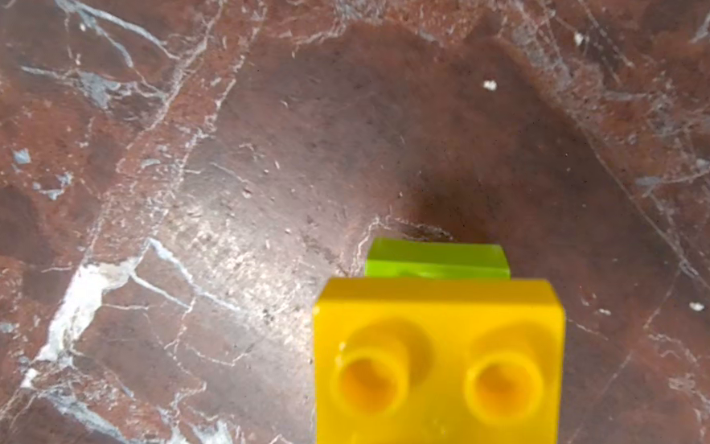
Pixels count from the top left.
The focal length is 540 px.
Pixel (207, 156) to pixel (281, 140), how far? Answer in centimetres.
2
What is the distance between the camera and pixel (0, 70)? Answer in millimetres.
163
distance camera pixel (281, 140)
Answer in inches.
6
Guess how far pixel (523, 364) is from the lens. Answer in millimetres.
69
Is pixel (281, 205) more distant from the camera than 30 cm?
No
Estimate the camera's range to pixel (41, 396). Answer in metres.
0.18
